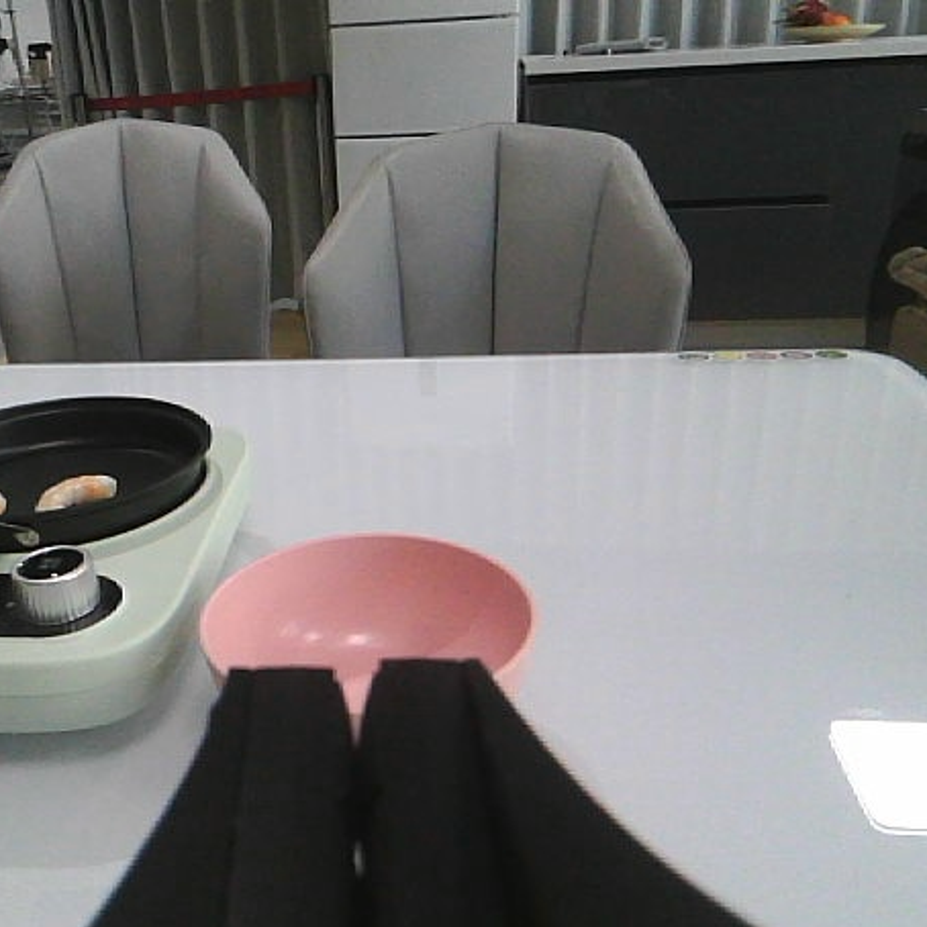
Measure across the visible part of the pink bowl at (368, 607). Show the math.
Real size ≈ 12.9 cm
Edge pixels: (210, 665), (525, 588)
Size in the image = √((525 − 210)² + (665 − 588)²) = 324 px
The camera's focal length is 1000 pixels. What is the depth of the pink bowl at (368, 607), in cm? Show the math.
Depth = focal length × real size / size in the image = 1000 × 12.9 / 324 = 39.8 cm
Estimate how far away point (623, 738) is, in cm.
40.7
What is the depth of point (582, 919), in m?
0.070
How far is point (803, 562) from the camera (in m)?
0.533
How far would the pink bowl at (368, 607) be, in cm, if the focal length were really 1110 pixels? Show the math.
Depth = focal length × real size / size in the image = 1110 × 12.9 / 324 = 44.2 cm
